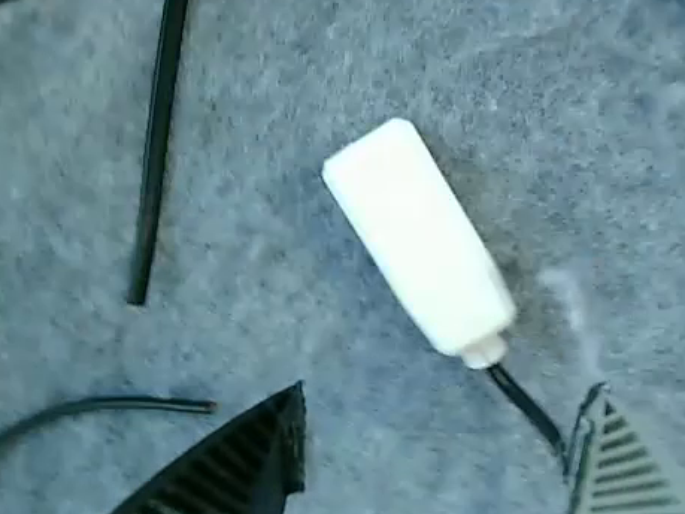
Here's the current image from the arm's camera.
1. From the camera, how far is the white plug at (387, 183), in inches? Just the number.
6.0
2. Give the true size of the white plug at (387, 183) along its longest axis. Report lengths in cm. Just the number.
6.3
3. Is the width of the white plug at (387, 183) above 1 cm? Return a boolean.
True
